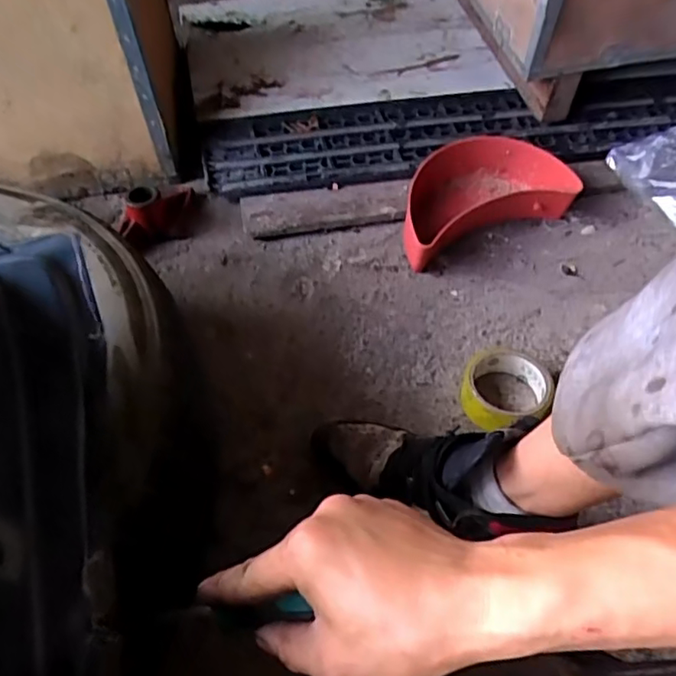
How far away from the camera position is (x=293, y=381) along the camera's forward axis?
0.726 meters

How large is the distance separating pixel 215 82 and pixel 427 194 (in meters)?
0.435

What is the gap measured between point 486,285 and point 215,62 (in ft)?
2.049

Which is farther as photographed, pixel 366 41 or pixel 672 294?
pixel 366 41

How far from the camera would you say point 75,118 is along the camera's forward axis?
31.87 inches

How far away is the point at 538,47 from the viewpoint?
78.1cm

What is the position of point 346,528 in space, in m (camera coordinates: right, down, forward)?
(0.004, 0.086, 0.268)

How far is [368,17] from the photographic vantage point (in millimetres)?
1068

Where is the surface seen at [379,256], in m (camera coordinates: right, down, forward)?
(0.059, -0.115, 0.838)

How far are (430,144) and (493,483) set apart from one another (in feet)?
1.965

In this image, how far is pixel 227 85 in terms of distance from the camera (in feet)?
3.260

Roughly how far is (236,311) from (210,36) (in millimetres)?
622

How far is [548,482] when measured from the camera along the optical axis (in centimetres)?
46.0

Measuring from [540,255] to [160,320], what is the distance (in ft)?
1.843

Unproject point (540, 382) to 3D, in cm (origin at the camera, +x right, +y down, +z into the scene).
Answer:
(23.3, 5.2, 68.2)

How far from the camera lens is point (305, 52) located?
1017mm

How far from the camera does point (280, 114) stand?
3.110 ft

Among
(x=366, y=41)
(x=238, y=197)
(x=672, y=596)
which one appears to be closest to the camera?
(x=672, y=596)

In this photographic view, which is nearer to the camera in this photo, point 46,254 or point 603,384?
point 603,384

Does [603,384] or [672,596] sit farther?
[603,384]

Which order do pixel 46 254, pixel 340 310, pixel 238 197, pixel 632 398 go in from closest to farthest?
pixel 632 398 → pixel 46 254 → pixel 340 310 → pixel 238 197

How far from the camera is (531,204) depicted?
817 mm

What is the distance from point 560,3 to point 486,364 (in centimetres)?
46.8
